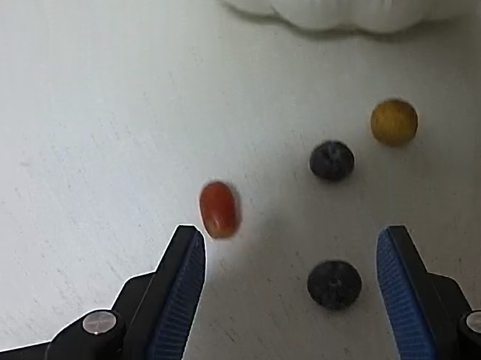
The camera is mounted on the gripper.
1. If the arm adds an item to the right end of the row formed by the blueberry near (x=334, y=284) and the red oblong fruit near (x=219, y=204), which one does it go next to, the blueberry or the red oblong fruit near (x=219, y=204)?
The blueberry.
2. Would the blueberry have to shift left in the image to move horizontally toward the red oblong fruit near (x=219, y=204)?
Yes.
3. After rotating the image 180 degrees, would the red oblong fruit near (x=219, y=204) be shown higher than the blueberry?
No.
